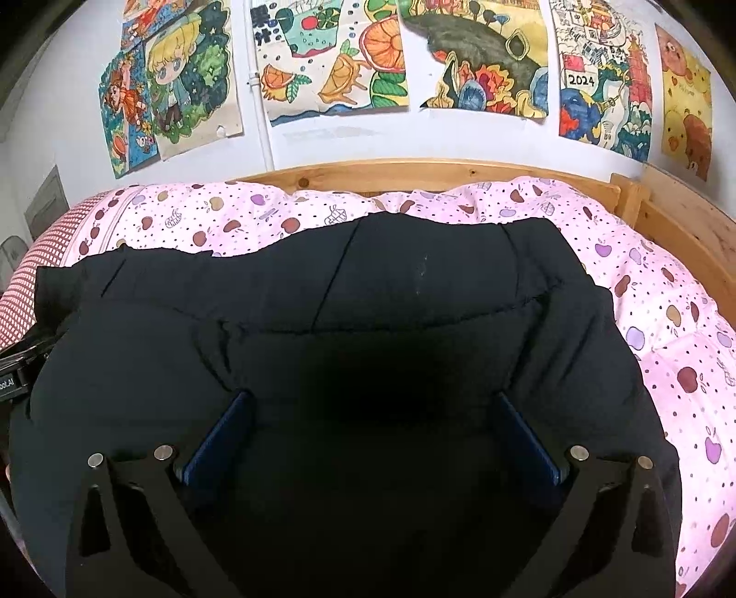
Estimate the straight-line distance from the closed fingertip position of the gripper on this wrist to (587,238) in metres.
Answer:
0.215

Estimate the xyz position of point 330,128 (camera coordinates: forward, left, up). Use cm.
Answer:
(42.8, 7.1, 32.5)

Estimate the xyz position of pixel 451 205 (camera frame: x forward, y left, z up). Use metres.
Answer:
(0.251, -0.078, 0.100)

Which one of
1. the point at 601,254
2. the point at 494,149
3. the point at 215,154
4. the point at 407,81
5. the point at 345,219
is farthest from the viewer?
the point at 215,154

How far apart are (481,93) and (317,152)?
1.033ft

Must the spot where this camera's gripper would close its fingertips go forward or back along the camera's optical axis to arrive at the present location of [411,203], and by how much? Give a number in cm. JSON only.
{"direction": "forward", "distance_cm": 12.1}

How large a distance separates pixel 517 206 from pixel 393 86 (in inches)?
12.35

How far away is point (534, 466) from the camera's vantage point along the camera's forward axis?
0.068 metres

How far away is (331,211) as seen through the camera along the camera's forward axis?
25.5cm

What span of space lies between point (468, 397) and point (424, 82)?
48.2 cm

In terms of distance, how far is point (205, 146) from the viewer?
456mm

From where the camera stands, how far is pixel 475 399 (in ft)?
0.370

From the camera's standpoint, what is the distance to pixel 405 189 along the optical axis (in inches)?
16.76

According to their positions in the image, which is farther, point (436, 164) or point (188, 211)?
point (436, 164)

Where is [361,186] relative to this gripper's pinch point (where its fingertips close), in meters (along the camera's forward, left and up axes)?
(0.305, 0.015, 0.240)

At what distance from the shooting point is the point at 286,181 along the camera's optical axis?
1.457 feet

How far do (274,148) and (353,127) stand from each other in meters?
0.160

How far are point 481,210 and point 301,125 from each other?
37.9 centimetres

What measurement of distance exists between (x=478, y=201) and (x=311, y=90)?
0.367 metres

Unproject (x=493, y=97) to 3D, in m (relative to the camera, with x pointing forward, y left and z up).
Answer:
(0.347, -0.209, 0.361)

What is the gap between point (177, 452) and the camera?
0.209 feet

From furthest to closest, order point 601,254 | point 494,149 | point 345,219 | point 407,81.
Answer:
point 494,149
point 407,81
point 345,219
point 601,254

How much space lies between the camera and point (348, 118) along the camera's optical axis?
0.413 meters

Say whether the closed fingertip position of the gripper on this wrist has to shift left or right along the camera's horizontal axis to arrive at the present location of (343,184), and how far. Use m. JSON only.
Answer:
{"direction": "left", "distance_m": 0.044}

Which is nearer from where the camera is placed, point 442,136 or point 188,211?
point 188,211

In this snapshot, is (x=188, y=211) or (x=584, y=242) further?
(x=188, y=211)

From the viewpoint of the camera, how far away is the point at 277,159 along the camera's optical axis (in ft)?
1.569
